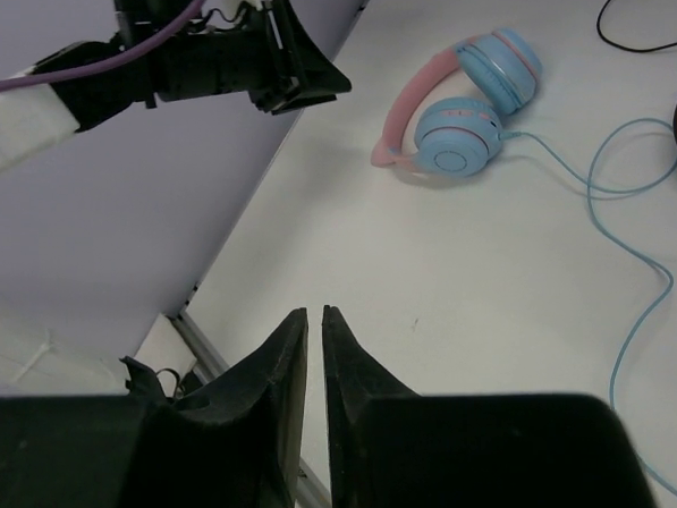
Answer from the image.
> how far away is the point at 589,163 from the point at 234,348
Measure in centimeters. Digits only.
49.3
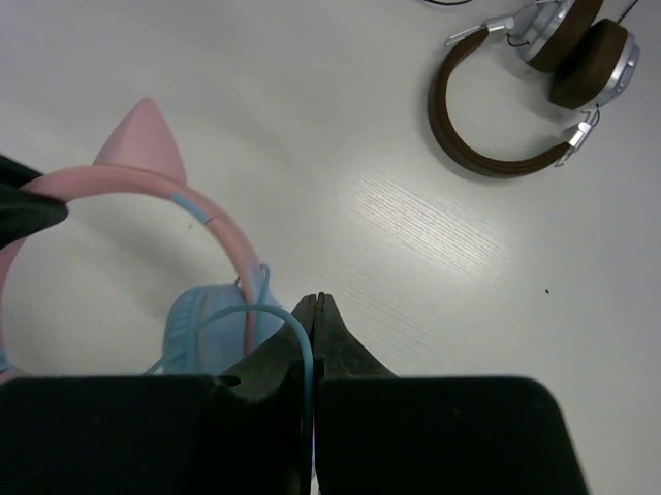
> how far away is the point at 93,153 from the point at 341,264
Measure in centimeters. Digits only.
25.7
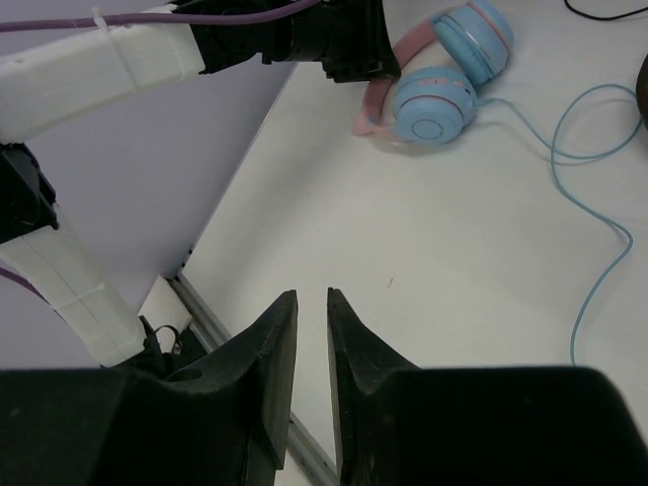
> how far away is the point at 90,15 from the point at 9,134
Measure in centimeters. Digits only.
39.1
